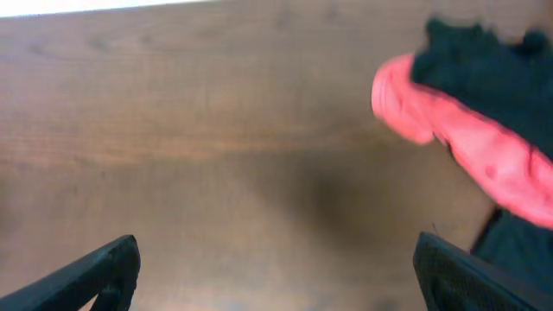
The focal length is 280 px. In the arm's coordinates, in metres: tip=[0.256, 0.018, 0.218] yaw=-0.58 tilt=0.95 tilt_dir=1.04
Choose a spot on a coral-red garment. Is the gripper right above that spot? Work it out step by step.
Coral-red garment: pixel (457, 137)
Spot straight below the gripper: (289, 295)
Error right in the image ≈ 0.208 m
Error up in the image ≈ 0.171 m
Image right, in the arm's axes = (cos(yaw), sin(yaw)) = (cos(-0.58), sin(-0.58)) = (0.836, -0.548)
Image up, in the arm's axes = (-sin(yaw), cos(yaw)) = (0.548, 0.836)
Move = error right * image right + error up * image up = 0.208 * (0.836, -0.548) + 0.171 * (0.548, 0.836) = (0.268, 0.029) m
Target = tip + move = (0.256, 0.018) + (0.268, 0.029) = (0.524, 0.047) m
Length of the move = sqrt(0.268^2 + 0.029^2) = 0.270 m
Lined up (within 0.02 m)? 0.270 >= 0.02, so no
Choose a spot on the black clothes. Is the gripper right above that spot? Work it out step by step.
Black clothes: pixel (484, 60)
Spot straight below the gripper: (289, 295)
Error right in the image ≈ 0.266 m
Error up in the image ≈ 0.280 m
Image right, in the arm's axes = (cos(yaw), sin(yaw)) = (cos(-0.58), sin(-0.58)) = (0.836, -0.548)
Image up, in the arm's axes = (-sin(yaw), cos(yaw)) = (0.548, 0.836)
Move = error right * image right + error up * image up = 0.266 * (0.836, -0.548) + 0.280 * (0.548, 0.836) = (0.376, 0.088) m
Target = tip + move = (0.256, 0.018) + (0.376, 0.088) = (0.632, 0.106) m
Length of the move = sqrt(0.376^2 + 0.088^2) = 0.386 m
Lined up (within 0.02 m)? 0.386 >= 0.02, so no
